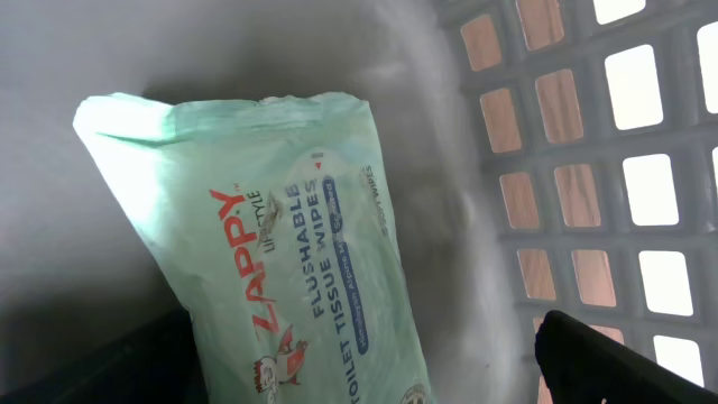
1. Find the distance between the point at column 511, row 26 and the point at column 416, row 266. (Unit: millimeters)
Roughly 101 mm in a straight line.
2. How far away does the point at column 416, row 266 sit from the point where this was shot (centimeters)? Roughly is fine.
Around 15 cm.
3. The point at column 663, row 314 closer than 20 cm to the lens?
yep
